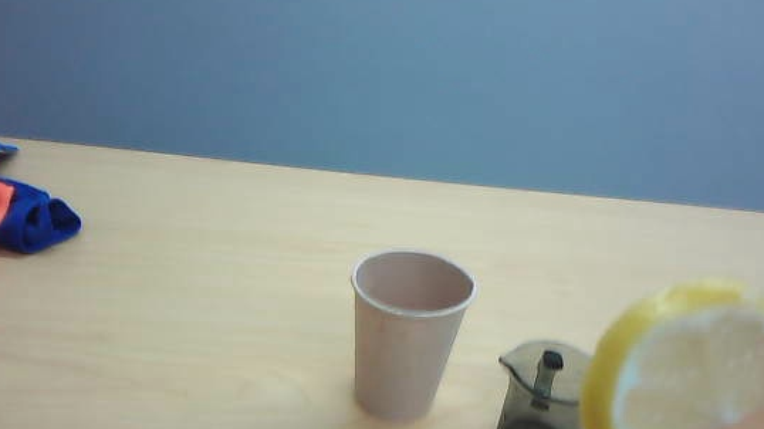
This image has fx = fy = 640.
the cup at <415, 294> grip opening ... 2.3 inches
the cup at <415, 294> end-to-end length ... 4.2 inches
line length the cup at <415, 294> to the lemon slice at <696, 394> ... 11.2 inches
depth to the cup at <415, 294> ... 16.4 inches
